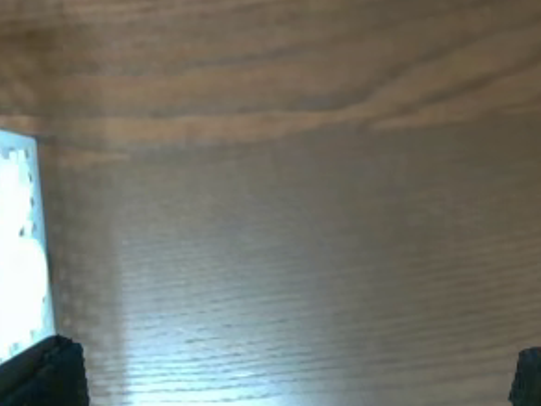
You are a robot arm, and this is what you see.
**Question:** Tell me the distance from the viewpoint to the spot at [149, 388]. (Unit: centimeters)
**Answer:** Around 36 centimeters.

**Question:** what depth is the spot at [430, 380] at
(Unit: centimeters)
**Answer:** 35 centimeters or so.

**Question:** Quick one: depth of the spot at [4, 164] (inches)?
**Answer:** I'd say 13 inches.

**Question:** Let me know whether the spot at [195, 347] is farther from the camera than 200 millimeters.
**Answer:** Yes.

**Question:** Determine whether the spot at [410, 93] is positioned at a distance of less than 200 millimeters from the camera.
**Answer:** No.

